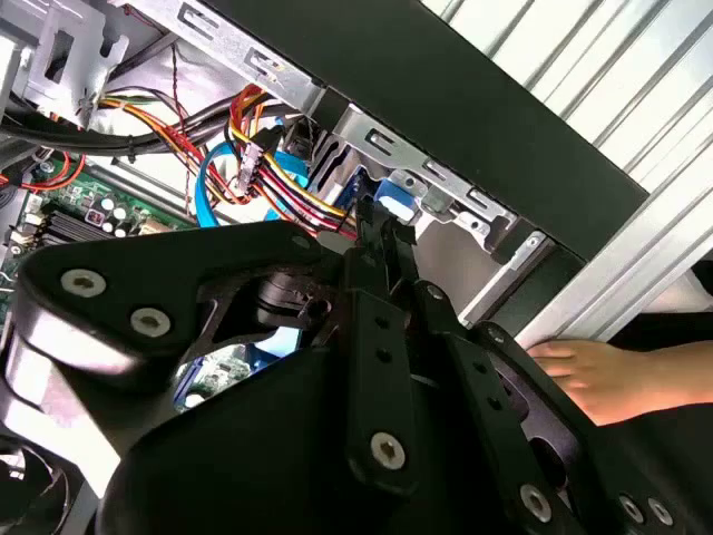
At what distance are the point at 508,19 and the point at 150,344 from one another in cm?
32.4

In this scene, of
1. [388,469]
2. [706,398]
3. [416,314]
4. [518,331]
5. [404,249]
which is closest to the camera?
[388,469]

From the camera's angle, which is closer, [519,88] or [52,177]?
[519,88]

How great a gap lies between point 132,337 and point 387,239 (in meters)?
0.101

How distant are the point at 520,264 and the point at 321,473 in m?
0.154

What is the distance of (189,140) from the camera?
9.96 inches

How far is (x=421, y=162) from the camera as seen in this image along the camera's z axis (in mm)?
164

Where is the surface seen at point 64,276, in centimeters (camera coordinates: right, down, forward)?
(-4.5, 0.2, 6.7)

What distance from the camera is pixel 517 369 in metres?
0.109

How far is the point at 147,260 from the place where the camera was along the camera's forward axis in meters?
0.079

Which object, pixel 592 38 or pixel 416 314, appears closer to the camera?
pixel 416 314

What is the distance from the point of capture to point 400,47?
0.459 ft

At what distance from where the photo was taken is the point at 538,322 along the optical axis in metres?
0.440

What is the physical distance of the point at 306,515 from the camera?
5.8 cm

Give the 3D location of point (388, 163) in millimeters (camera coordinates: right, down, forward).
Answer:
(12, -38, 163)

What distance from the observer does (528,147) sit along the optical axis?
161 millimetres

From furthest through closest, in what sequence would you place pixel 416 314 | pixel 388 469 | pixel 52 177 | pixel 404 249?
pixel 52 177
pixel 404 249
pixel 416 314
pixel 388 469

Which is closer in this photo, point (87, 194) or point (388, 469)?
point (388, 469)

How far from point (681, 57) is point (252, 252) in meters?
0.381

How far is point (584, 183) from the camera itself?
6.72 inches

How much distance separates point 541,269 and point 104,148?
238 mm

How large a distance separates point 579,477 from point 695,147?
38.9cm

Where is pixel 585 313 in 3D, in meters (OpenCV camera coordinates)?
(0.232, 0.049, 0.441)
